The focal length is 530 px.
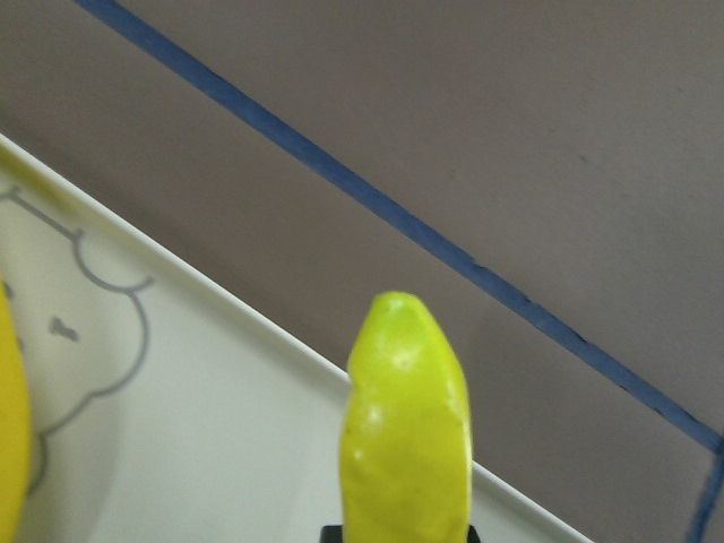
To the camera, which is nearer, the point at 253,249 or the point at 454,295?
the point at 253,249

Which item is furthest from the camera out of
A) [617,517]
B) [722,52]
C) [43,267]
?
[722,52]

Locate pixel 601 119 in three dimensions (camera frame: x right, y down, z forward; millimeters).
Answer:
(124, -81, 273)

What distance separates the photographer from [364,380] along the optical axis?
15.3cm

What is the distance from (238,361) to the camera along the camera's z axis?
21.1cm

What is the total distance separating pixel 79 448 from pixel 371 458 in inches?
4.66

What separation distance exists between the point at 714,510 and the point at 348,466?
9.60 inches

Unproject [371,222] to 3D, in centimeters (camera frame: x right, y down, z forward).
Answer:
(0.4, -2.3, 23.3)

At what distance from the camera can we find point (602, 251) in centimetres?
26.8

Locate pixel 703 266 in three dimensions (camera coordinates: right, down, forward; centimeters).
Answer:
(18.6, -0.4, 28.6)

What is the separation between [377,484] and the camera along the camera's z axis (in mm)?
140

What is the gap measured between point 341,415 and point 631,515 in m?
0.161

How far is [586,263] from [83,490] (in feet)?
0.794

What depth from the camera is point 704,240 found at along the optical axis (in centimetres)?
28.8

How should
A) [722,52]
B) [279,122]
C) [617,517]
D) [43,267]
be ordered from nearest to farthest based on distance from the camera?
[43,267] → [279,122] → [617,517] → [722,52]

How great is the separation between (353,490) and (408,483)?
16 millimetres

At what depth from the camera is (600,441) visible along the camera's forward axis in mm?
260

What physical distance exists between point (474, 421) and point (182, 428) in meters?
0.127

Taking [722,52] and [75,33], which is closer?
[75,33]

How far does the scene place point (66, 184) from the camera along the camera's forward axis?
0.193m

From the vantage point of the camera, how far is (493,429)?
0.798 feet

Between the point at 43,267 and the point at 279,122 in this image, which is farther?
the point at 279,122

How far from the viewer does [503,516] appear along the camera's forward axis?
239mm
